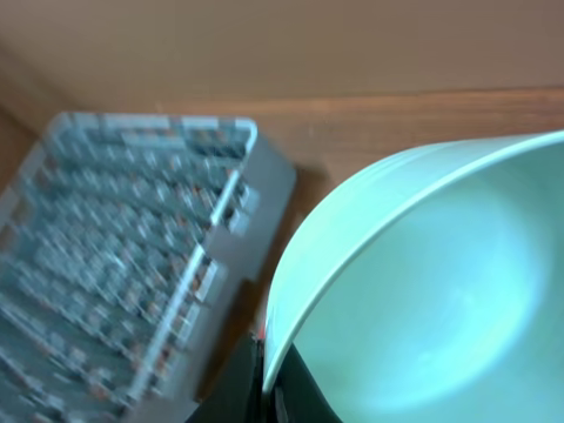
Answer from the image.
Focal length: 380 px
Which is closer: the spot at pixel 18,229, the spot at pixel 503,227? The spot at pixel 503,227.
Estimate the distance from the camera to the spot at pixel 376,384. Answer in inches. 6.0 inches.
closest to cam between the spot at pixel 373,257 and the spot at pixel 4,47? The spot at pixel 373,257.
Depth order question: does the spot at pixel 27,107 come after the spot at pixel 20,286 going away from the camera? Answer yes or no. Yes.
